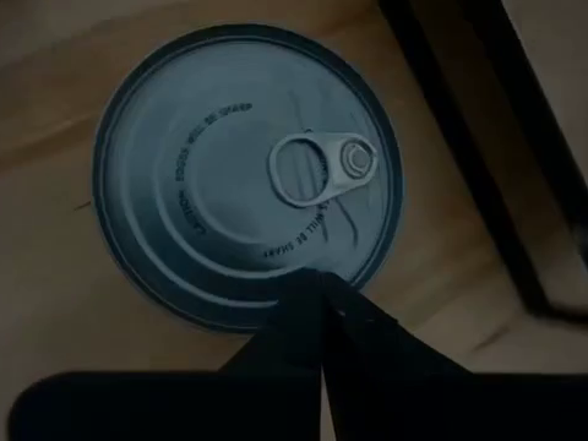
* **distance from camera to pixel (407, 118):** 15.3 cm
* **distance from camera to pixel (45, 128):** 12.2 cm
* **distance from camera to pixel (134, 357):** 12.5 cm
* **distance from camera to pixel (54, 205):** 12.1 cm
